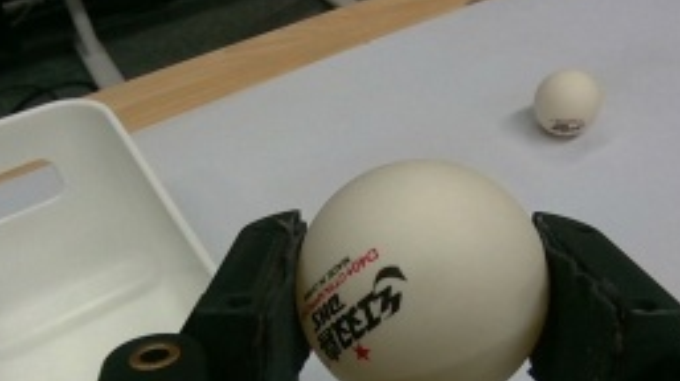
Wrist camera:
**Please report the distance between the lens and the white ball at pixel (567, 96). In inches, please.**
13.5

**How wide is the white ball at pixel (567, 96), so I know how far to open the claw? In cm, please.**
3.7

